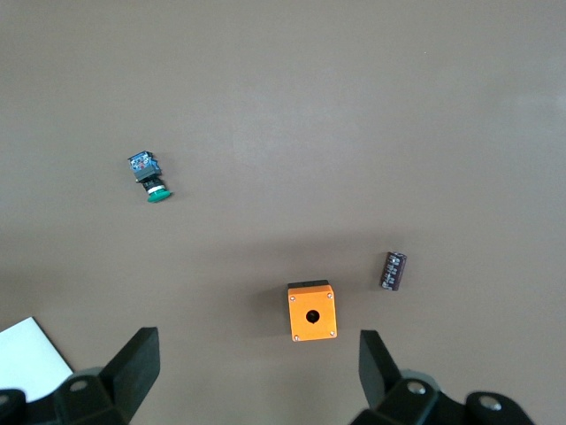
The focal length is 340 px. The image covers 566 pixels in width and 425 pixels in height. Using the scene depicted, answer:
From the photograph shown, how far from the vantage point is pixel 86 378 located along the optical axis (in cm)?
11.6

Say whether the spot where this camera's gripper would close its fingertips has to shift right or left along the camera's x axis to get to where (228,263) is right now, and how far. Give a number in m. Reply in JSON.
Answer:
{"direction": "left", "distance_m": 0.088}

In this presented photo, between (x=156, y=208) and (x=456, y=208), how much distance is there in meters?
0.519

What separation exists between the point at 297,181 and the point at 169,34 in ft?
1.052

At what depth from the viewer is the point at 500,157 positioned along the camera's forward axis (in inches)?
22.96

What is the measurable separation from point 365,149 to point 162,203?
1.176 feet

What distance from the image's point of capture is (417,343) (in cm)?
61.6

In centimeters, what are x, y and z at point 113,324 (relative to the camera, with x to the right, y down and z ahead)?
(-30.6, 19.7, 60.5)

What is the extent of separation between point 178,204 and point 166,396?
351 mm

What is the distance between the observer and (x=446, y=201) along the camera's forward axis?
59.0cm

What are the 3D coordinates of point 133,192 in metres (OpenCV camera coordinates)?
(-0.260, -0.036, 0.583)

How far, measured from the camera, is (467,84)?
570 millimetres

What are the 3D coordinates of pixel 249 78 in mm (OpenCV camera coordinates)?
(-59, -224, 565)

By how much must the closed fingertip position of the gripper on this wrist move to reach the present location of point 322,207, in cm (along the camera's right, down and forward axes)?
(7.4, -7.0, 42.5)

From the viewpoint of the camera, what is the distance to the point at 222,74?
0.564m

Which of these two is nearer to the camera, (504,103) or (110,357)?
(504,103)

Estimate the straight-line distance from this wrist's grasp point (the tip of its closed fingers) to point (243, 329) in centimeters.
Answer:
47.3

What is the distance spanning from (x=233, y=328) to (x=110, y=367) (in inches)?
20.27

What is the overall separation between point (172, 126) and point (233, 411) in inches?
20.51

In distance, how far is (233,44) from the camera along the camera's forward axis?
0.559 m

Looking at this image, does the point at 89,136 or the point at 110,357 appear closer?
the point at 89,136

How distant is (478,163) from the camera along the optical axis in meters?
0.584

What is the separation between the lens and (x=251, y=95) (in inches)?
22.36

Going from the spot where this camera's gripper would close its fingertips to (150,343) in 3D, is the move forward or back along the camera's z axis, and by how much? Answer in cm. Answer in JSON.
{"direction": "back", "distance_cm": 2.3}

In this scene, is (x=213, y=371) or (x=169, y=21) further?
(x=213, y=371)
